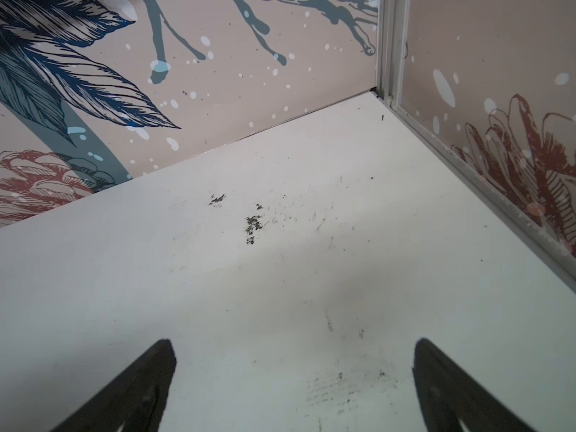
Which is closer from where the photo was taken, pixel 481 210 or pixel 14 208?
pixel 481 210

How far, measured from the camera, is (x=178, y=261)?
34.5cm

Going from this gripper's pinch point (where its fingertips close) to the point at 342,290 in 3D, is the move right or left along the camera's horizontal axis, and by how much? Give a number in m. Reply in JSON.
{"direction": "right", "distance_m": 0.059}

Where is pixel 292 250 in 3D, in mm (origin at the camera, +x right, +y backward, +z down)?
(6, -311, 41)

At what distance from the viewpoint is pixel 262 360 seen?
0.245m

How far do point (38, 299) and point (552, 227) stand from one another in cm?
69.0

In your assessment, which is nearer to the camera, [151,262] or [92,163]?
[151,262]

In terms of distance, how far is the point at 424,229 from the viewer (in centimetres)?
28.4

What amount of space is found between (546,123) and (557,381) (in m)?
0.224

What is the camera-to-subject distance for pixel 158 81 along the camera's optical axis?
16.79 inches

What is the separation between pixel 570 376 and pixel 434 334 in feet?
0.305

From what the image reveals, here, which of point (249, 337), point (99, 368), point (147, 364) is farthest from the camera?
point (99, 368)

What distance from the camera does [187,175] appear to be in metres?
0.461

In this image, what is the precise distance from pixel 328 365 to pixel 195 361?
14.0 cm

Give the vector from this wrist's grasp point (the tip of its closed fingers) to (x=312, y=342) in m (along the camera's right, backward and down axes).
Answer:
(0.023, -0.149, 0.069)

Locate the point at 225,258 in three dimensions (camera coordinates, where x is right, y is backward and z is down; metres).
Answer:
(-0.084, -0.329, 0.053)

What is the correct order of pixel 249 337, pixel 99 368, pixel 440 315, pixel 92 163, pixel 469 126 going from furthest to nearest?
1. pixel 92 163
2. pixel 469 126
3. pixel 99 368
4. pixel 249 337
5. pixel 440 315

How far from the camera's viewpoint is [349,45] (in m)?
0.448

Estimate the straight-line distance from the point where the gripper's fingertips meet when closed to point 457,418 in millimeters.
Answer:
55

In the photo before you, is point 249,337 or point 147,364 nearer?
point 147,364

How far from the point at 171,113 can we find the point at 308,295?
40.8 cm

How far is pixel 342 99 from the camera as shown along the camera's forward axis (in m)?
0.514

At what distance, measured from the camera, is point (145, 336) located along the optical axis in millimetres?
291

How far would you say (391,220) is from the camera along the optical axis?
11.84 inches

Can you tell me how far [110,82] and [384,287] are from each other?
20.23 inches

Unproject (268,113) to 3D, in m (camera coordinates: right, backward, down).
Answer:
(-0.041, -0.504, -0.199)

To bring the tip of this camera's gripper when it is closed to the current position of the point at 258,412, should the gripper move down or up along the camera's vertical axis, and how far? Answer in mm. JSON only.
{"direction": "down", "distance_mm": 116}
